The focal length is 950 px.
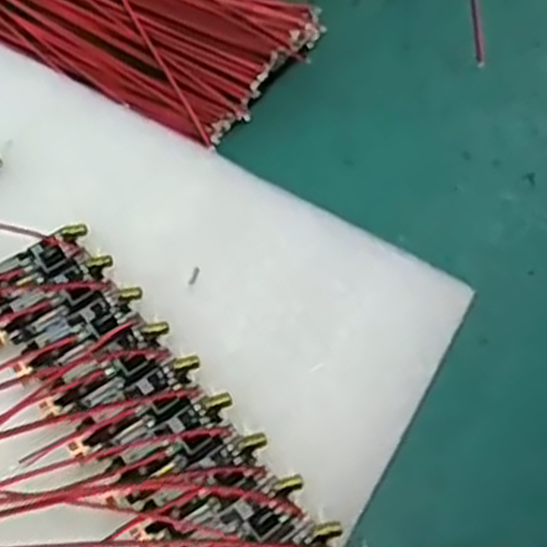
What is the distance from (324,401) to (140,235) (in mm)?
81

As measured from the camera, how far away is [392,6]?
15.20 inches

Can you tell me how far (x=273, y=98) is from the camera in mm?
355

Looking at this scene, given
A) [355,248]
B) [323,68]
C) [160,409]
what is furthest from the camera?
[323,68]

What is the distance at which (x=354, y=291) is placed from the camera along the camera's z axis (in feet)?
1.027

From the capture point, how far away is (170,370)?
0.284 meters

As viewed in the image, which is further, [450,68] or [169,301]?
[450,68]

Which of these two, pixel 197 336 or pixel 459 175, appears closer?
pixel 197 336

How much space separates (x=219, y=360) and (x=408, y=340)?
62mm

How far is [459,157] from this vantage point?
353mm

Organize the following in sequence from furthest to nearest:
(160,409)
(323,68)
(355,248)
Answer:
(323,68) > (355,248) > (160,409)

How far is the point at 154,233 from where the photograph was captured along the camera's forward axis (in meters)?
0.316

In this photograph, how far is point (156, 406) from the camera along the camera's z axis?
27.8cm

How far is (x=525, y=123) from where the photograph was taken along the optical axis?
364 mm

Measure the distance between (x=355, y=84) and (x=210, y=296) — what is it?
0.363 feet

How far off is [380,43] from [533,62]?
0.200ft

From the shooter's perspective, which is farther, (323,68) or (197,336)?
(323,68)

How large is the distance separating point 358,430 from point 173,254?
8.2 cm

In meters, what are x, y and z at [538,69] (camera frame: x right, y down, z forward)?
(0.105, -0.081, 0.378)

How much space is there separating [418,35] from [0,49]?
164mm

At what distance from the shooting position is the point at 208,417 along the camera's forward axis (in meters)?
0.277

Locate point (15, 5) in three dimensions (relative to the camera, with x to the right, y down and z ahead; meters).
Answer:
(-0.100, -0.104, 0.356)

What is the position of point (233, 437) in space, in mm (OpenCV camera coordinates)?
(-12, 47, 274)
